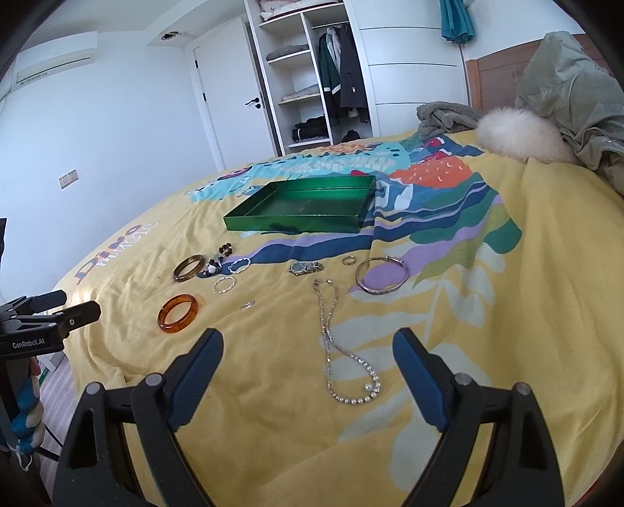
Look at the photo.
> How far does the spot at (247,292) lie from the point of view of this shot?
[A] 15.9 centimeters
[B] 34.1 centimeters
B
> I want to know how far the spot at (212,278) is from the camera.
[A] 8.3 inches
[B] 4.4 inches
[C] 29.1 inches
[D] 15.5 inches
D
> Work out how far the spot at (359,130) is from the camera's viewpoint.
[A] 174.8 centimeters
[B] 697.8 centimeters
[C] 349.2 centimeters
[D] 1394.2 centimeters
A
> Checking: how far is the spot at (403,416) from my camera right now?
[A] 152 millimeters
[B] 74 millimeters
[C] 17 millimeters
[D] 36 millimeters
A
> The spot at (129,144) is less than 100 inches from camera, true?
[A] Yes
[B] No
A
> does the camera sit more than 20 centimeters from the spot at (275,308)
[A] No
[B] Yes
B
